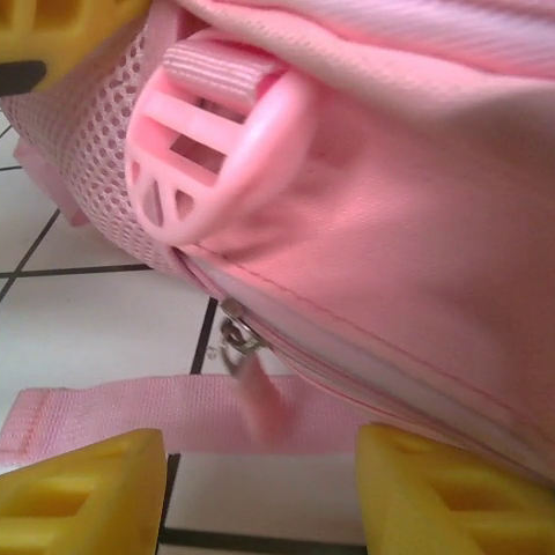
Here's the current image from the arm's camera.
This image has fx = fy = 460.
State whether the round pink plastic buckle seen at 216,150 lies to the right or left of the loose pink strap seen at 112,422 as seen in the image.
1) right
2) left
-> 1)
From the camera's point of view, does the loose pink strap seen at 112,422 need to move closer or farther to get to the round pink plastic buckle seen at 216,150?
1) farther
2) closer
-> 2)
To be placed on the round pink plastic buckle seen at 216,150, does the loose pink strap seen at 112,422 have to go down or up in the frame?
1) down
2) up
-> 2)
